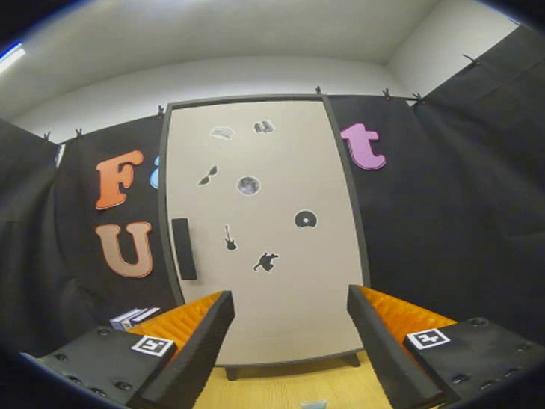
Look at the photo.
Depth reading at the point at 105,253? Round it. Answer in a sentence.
The point at 105,253 lies at roughly 91 cm from the camera.

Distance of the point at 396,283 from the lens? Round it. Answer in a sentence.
From the look of it, the point at 396,283 is 94 cm from the camera.

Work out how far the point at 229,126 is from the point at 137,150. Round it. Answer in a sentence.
The point at 137,150 lies at a distance from the point at 229,126 of about 95 cm.

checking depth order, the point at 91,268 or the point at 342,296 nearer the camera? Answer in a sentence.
Weighing the point at 91,268 against the point at 342,296 for camera distance, the nearer is the point at 342,296.

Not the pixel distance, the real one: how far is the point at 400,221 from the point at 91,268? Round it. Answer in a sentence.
A string stretched from the point at 400,221 to the point at 91,268 would measure 145 cm.

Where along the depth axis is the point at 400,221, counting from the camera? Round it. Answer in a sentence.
The point at 400,221 lies at roughly 96 cm from the camera.

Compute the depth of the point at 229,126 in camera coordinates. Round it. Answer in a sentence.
Measured from the camera, the point at 229,126 is 39 cm away.

